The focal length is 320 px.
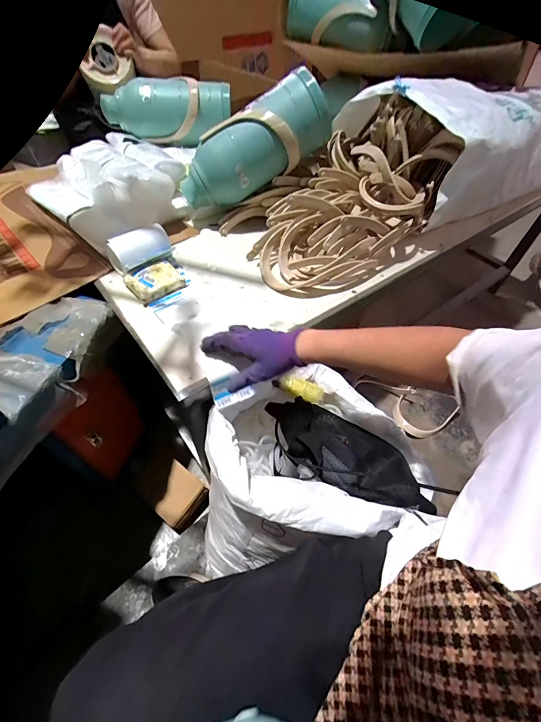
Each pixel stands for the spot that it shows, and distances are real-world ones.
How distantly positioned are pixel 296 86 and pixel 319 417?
65.4 cm

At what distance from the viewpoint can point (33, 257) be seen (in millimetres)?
719

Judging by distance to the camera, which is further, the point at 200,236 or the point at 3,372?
the point at 200,236

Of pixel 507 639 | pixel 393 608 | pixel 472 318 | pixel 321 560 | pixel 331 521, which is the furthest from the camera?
pixel 472 318

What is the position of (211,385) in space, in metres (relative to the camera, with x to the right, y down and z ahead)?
(-0.098, 0.041, 0.538)

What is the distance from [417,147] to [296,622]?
1068 mm

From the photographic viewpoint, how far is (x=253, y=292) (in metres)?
0.67

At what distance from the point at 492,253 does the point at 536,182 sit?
0.73m

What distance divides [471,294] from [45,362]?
1.80 meters

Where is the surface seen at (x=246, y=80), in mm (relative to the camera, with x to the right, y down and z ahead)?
(-97, -1108, 1278)

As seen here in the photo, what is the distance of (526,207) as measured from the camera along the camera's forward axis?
1.03 m

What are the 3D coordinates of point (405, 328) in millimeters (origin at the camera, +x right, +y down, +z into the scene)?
(193, -46, 462)

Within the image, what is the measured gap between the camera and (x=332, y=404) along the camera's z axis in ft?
2.28

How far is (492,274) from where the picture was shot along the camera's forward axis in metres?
1.54

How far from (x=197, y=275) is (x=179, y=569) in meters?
0.68

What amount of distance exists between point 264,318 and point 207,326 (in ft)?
0.36

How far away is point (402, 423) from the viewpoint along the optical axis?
1.01 metres

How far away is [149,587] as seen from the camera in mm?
745

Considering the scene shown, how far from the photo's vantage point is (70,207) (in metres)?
0.78

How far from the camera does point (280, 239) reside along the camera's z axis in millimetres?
720

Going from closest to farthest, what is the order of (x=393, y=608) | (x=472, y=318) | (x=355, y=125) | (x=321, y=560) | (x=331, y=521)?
(x=393, y=608)
(x=321, y=560)
(x=331, y=521)
(x=355, y=125)
(x=472, y=318)

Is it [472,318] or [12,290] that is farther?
[472,318]

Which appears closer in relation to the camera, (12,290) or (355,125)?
(12,290)
